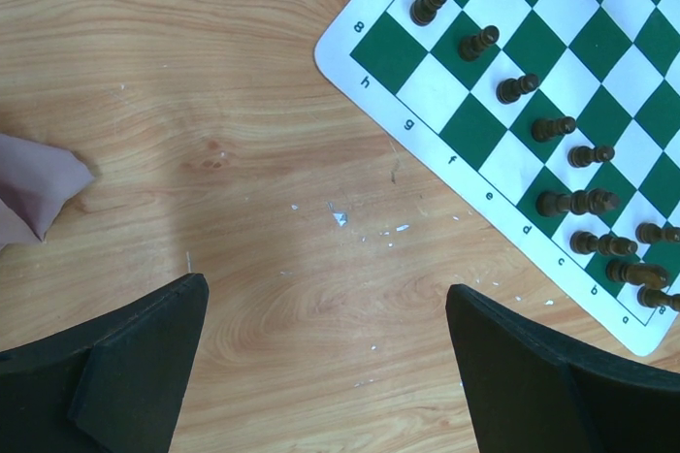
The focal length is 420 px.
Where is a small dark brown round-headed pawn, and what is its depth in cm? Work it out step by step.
Pixel: (549, 128)
Endpoints: (531, 131), (575, 127)
Apparent size = sqrt((575 - 531)^2 + (131 - 127)^2) = 44 px
Actual size: about 2.7 cm
Distance = focal length * actual size / apparent size = 420 * 2.7 / 44 = 25.8 cm
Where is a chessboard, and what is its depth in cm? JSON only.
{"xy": [626, 58], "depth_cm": 30.0}
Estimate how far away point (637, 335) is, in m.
0.318
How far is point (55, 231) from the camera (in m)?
0.224
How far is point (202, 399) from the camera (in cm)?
24.8
